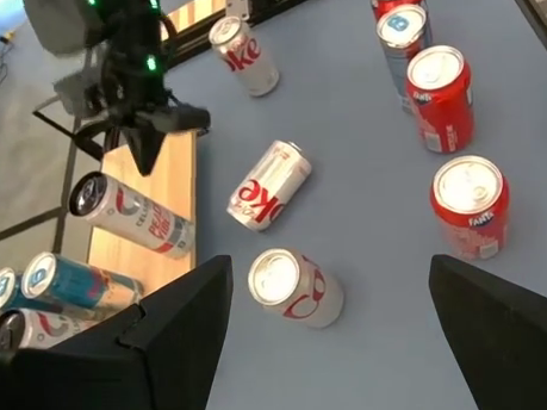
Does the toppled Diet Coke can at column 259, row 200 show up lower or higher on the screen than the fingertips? Higher
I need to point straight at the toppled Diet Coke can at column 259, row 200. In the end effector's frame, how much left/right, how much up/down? Left: 5.8 cm, then down: 10.7 cm
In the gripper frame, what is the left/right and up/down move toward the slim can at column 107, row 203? Left: 21.6 cm, then down: 8.6 cm
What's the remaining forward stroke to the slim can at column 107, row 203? 29.7 cm
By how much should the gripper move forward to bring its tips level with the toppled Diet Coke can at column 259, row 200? 36.4 cm
